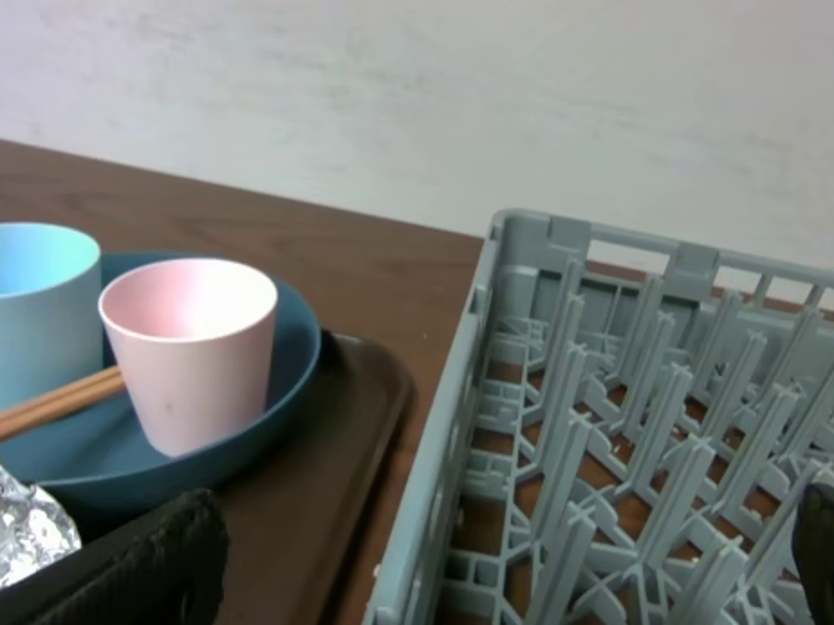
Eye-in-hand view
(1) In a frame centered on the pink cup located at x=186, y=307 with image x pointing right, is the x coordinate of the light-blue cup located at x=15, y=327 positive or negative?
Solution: Negative
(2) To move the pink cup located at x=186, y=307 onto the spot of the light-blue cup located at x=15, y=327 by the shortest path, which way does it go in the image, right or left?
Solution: Left
